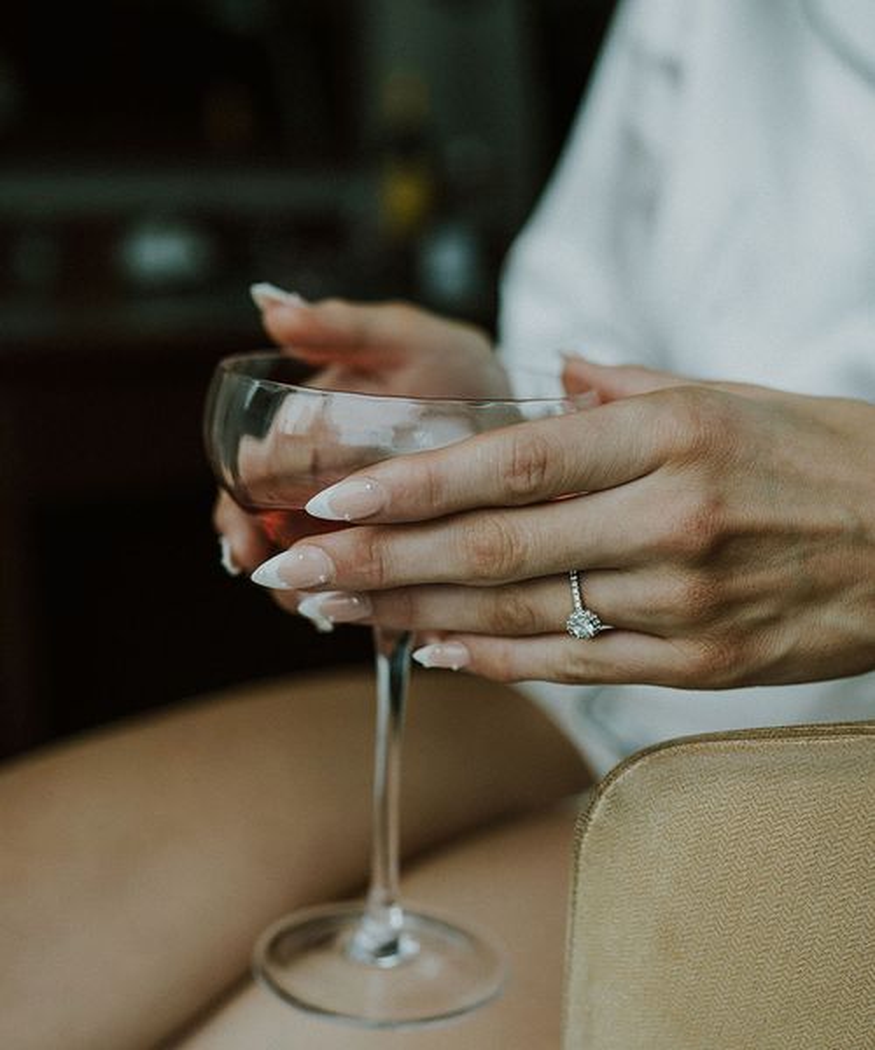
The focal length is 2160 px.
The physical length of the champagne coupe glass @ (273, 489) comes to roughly 17.5 cm.
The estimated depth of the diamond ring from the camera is 52.6 cm.
